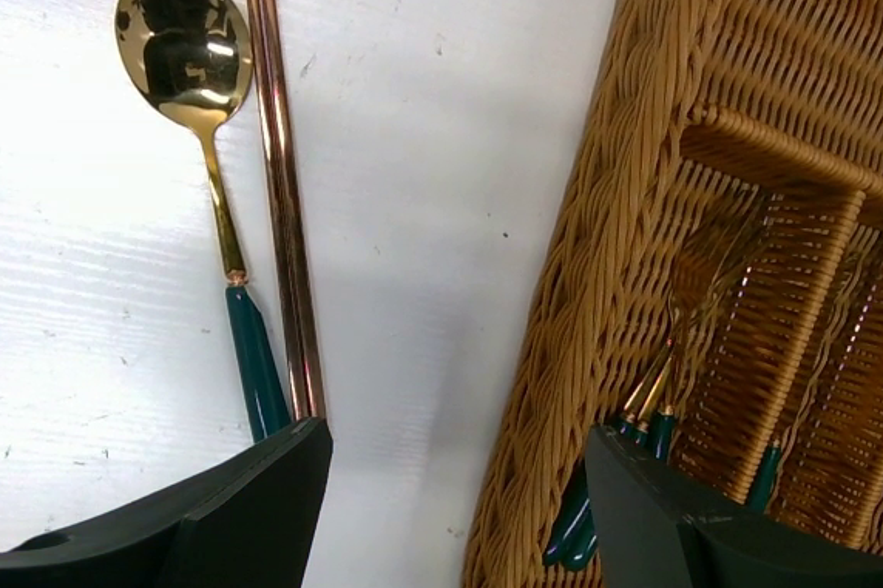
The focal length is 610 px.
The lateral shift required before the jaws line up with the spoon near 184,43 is 3.2 inches left.
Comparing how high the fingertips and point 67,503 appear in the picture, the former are higher.
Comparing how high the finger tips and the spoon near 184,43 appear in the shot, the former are lower.
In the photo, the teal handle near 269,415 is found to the left of the gripper.
